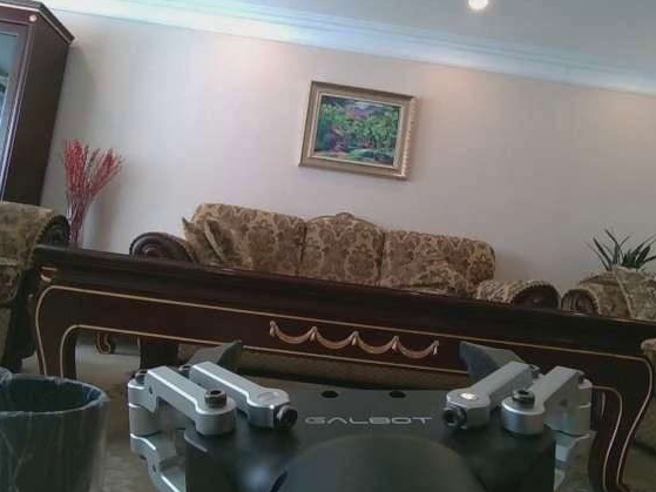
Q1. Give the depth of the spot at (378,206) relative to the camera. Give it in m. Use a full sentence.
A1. Judging by eye, the spot at (378,206) is 3.39 metres from the camera.

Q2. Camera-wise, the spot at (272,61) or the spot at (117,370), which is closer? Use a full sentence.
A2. Looking at the spot at (272,61) and the spot at (117,370), what sits nearer the lens is the spot at (117,370).

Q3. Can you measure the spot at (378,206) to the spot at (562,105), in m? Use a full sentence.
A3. The actual distance between the spot at (378,206) and the spot at (562,105) is close to 1.66 metres.

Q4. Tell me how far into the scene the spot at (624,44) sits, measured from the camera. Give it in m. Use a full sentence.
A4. The distance between the lens and the spot at (624,44) is 3.33 metres.

